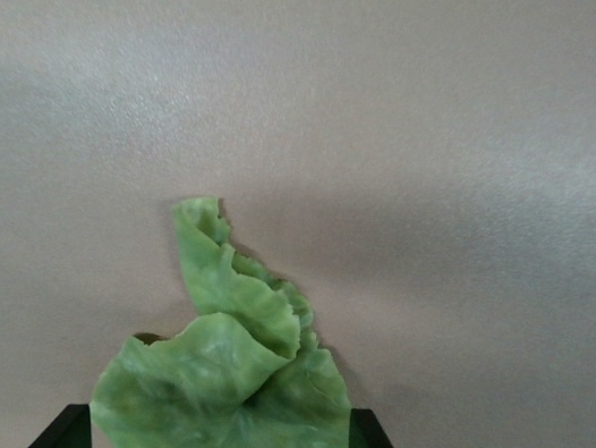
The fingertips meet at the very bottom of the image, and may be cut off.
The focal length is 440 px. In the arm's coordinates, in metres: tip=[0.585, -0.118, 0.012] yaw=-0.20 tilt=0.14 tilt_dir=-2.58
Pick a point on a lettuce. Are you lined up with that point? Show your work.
Lettuce: pixel (221, 419)
Going straight down, the gripper lands at: (224, 416)
Error right in the picture ≈ -0.002 m
Error up in the picture ≈ -0.002 m
Picture right, in the arm's axes = (cos(yaw), sin(yaw)) = (cos(-0.20), sin(-0.20)) = (0.980, -0.199)
Picture up, in the arm's axes = (-sin(yaw), cos(yaw)) = (0.199, 0.980)
Move = error right · picture right + error up · picture up = -0.002 · (0.980, -0.199) + (-0.002) · (0.199, 0.980) = (-0.002, -0.002) m
Target = tip + move = (0.585, -0.118) + (-0.002, -0.002) = (0.583, -0.120) m
Length of the move = √((-0.002)² + (-0.002)²) = 0.003 m
Lined up (within 0.02 m)? 0.003 < 0.02, so yes
